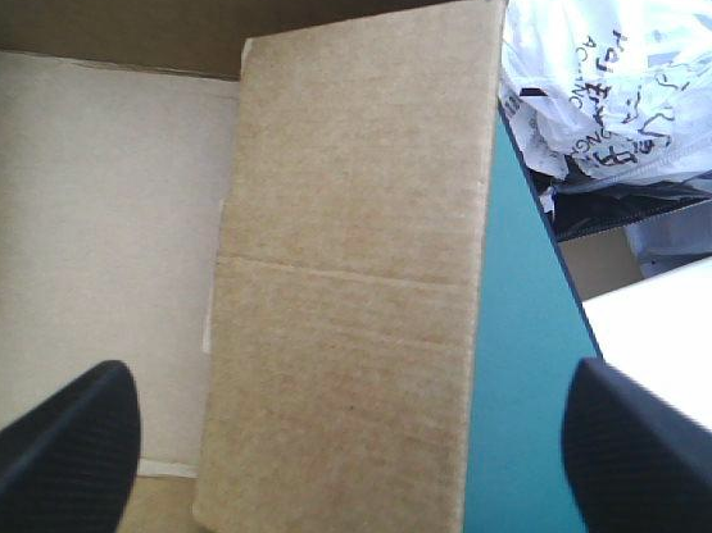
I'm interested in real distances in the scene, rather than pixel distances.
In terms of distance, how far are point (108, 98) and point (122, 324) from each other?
0.10 m

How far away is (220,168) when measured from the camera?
0.29 meters

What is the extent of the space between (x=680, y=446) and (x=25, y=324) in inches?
10.79

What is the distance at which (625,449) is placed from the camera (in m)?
0.10

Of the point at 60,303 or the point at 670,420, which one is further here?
the point at 60,303

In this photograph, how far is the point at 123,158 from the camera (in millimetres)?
289

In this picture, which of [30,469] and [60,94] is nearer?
[30,469]

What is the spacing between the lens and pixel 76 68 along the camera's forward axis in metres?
0.29

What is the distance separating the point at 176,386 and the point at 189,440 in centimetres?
2.5

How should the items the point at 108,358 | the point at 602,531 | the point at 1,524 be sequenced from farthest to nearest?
1. the point at 108,358
2. the point at 602,531
3. the point at 1,524

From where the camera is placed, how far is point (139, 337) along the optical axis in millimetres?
285

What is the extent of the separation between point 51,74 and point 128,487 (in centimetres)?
23.7

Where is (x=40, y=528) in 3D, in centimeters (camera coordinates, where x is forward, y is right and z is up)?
(8.7, -4.3, -3.5)

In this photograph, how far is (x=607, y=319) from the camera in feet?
1.29

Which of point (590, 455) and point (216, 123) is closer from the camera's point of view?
point (590, 455)

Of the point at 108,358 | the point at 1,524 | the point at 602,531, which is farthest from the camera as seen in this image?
the point at 108,358

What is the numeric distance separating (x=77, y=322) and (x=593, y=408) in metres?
0.24

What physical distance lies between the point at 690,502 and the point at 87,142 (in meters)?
0.28

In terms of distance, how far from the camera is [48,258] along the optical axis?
0.939 ft

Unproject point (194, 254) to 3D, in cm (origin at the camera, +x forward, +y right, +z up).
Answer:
(28.6, -7.3, 0.6)

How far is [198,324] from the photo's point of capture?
0.931 ft

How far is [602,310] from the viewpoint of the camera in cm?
39.5

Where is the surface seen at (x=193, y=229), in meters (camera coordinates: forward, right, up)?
(0.287, -0.074, 0.017)
